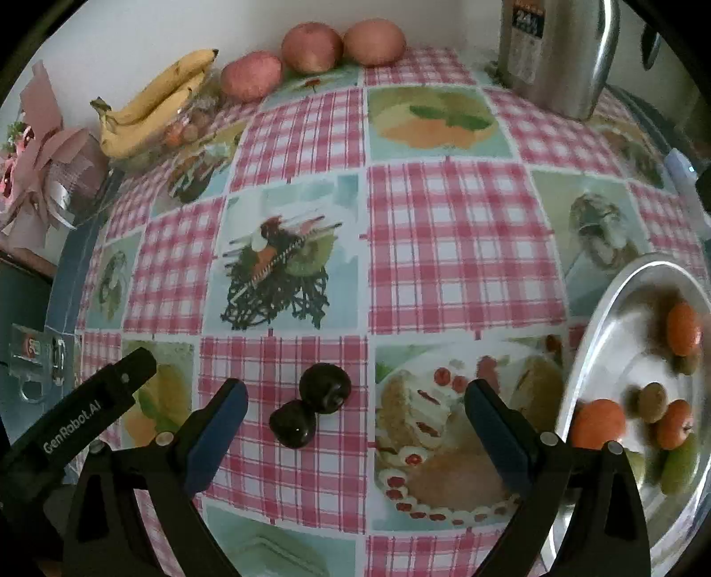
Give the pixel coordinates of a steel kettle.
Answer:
(556, 53)

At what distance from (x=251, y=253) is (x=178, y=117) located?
0.237 m

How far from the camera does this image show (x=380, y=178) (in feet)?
0.581

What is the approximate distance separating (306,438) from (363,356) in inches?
2.14

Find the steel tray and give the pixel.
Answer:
(591, 329)

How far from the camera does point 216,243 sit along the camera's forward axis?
0.639 ft

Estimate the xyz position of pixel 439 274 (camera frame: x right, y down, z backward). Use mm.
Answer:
(49, -18, -152)

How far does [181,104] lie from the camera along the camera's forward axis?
0.696ft

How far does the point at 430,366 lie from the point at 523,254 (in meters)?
0.091

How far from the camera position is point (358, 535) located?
0.120 m

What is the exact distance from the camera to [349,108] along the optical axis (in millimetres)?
204

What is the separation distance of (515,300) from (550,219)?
0.069 m

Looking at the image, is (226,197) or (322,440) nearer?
(322,440)

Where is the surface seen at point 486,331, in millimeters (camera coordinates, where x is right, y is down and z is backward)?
(73, 14, -138)

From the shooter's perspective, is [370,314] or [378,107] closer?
[370,314]

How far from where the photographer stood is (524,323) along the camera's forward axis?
0.439 feet

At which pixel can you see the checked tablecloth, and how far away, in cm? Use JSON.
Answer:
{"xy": [445, 249], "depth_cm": 15.5}

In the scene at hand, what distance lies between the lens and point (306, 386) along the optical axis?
13.3 centimetres

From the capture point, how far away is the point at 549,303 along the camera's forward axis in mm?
133

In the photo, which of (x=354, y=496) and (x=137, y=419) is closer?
(x=354, y=496)
